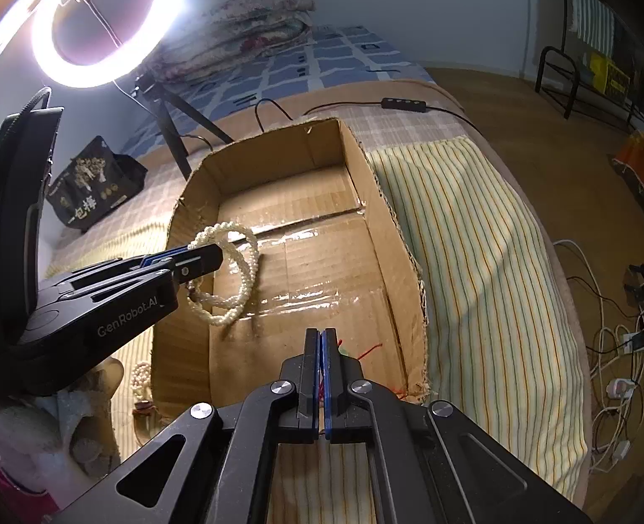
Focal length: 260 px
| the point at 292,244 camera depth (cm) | 23.5 |
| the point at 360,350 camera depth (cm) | 17.3 |
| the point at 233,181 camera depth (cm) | 27.7 |
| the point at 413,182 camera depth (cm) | 24.3 |
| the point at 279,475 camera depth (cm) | 14.2 |
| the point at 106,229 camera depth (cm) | 36.2 |
